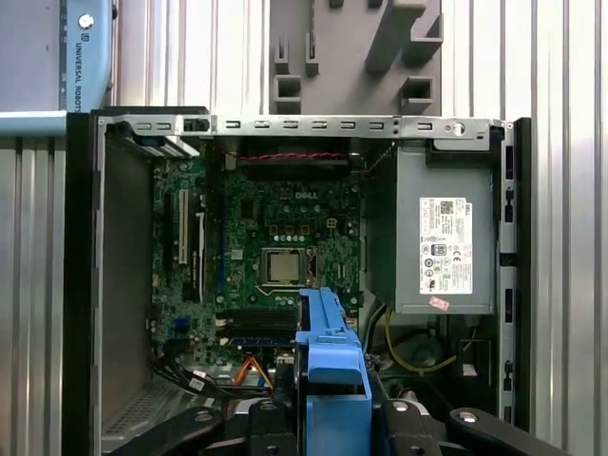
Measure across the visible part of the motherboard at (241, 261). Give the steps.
Real size ~ 24.2 cm
Edge pixels: (153, 260), (359, 264)
Size in pixels = sqrt((359 - 153)**2 + (264 - 260)**2) = 206 px
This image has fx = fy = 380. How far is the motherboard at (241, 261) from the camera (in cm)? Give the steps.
Depth = focal length * real size / size in pixels = 380 * 24.2 / 206 = 44.6 cm
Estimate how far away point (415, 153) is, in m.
0.302
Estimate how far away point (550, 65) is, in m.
0.460
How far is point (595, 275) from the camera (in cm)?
45.6
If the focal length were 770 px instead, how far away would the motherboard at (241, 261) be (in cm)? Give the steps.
Depth = focal length * real size / size in pixels = 770 * 24.2 / 206 = 90.5 cm
